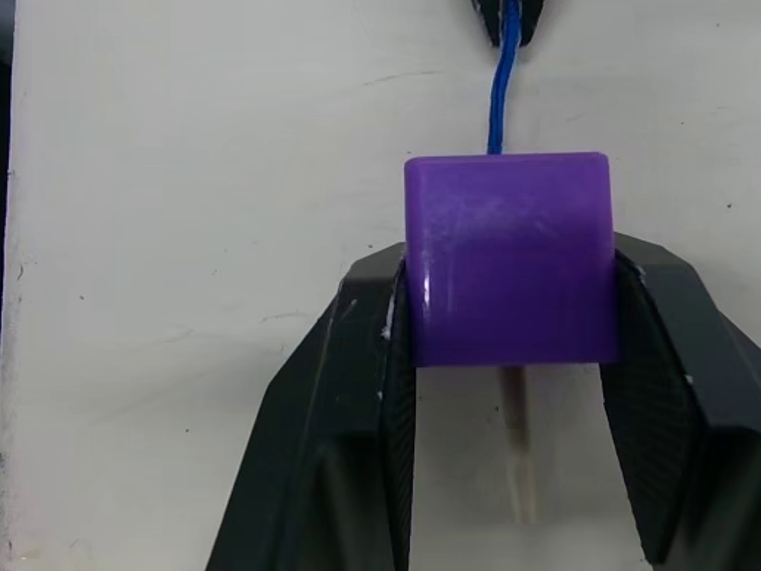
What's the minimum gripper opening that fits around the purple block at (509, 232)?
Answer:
~3 cm
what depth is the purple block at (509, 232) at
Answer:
~8 cm
